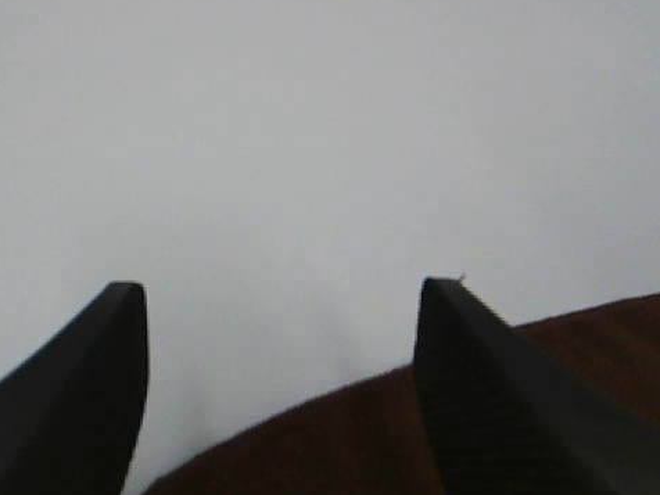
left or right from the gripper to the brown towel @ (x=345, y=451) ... right
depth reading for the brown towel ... 22.7 cm
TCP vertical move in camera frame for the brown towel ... down
